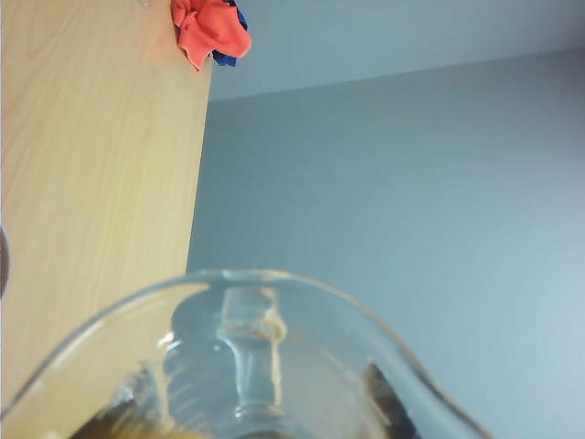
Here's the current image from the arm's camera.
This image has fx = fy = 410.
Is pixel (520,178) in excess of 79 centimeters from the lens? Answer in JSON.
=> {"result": true}
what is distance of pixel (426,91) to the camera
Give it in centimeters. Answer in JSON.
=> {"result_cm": 219.9}
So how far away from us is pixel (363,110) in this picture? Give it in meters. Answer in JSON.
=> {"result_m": 2.233}
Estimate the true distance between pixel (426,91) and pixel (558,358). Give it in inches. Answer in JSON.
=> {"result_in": 54.8}
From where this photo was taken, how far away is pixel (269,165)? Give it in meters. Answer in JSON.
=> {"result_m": 2.181}
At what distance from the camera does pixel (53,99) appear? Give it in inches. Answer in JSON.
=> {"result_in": 16.5}
